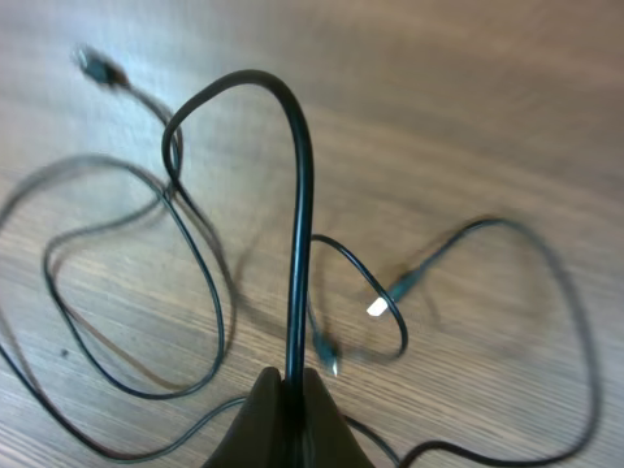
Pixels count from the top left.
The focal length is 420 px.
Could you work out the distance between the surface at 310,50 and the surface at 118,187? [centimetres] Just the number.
14.6
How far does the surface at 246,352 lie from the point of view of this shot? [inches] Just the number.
10.3
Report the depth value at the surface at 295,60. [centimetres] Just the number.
24.5
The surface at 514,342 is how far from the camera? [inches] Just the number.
9.6
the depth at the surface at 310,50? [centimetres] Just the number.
24.3
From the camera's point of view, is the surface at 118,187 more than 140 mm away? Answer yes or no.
Yes
